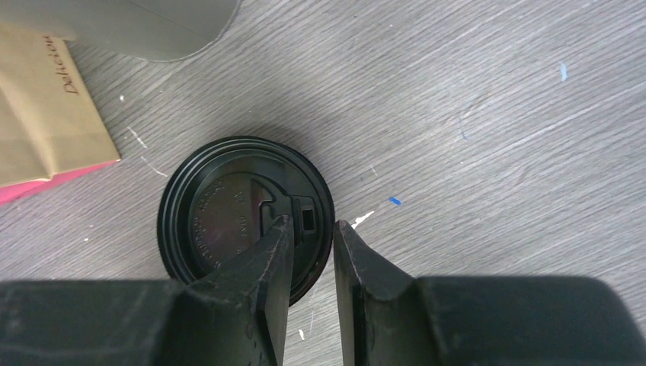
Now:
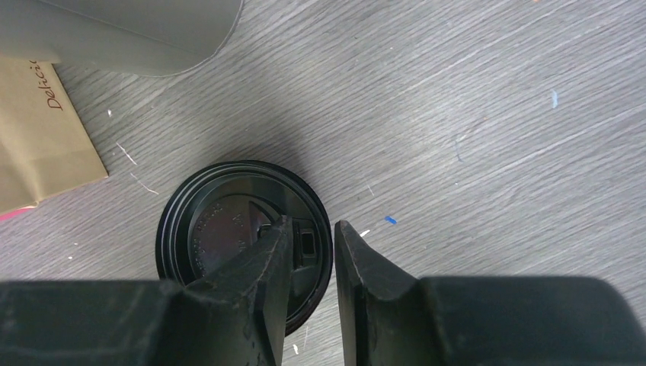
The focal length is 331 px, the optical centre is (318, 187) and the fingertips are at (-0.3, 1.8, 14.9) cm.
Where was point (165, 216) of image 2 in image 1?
[167, 195]
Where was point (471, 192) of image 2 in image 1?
[477, 171]
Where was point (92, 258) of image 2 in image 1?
[106, 240]
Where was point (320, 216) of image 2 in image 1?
[324, 195]
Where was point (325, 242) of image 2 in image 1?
[326, 220]
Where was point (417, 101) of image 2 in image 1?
[418, 78]
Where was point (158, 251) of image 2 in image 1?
[159, 229]
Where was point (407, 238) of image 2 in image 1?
[413, 219]
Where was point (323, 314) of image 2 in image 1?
[328, 299]
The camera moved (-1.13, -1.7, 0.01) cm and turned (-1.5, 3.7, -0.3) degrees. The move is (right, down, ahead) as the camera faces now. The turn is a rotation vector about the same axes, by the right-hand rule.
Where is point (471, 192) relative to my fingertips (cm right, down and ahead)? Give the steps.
Match in image 1: (477, 171)
Lens distortion: small
With the camera's turn undone = (477, 171) rotated by (1.5, -3.7, 0.3) degrees = (452, 164)
Disparity in y = 164 − 192 = -28 px
Pixels from centre = 164 − 187 = -23 px
Depth = (focal length × move down − pixels from centre × move ahead) ÷ disparity = (331 × (-1.7) − (-23) × 0.01) ÷ (-28) = (-562.7 − (-0.23)) ÷ (-28) = -562.47 ÷ (-28) = 20.1 cm
Right of the camera = (x − centre x) × depth ÷ focal length = (471 − 318) × 20.1 ÷ 331 = 9.3 cm
Down from the camera = (y − centre y) × depth ÷ focal length = (192 − 187) × 20.1 ÷ 331 = 0.3 cm
Offset = (right, down, depth) − fingertips = (9.3, 0.3, 20.1) − (-0.3, 1.8, 14.9) = (9.6, -1.5, 5.2) cm
If I closed now, would that point be between the fingertips? no
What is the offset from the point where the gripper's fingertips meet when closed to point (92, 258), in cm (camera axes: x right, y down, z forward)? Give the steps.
Match in image 1: (106, 240)
Lens distortion: small
With the camera's turn undone = (106, 240) rotated by (1.5, -3.7, 0.3) degrees = (75, 232)
Disparity in y = 232 − 258 = -26 px
Pixels from centre = 232 − 187 = 45 px
Depth = (focal length × move down − pixels from centre × move ahead) ÷ disparity = (331 × (-1.7) − 45 × 0.01) ÷ (-26) = (-562.7 − 0.45) ÷ (-26) = -563.15 ÷ (-26) = 21.7 cm
Right of the camera ≈ -15.1 cm
Down from the camera ≈ 4.8 cm
Offset = (right, down, depth) − fingertips = (-15.1, 4.8, 21.7) − (-0.3, 1.8, 14.9) = (-14.8, 3.0, 6.8) cm
If I closed now, would that point be between the fingertips? no
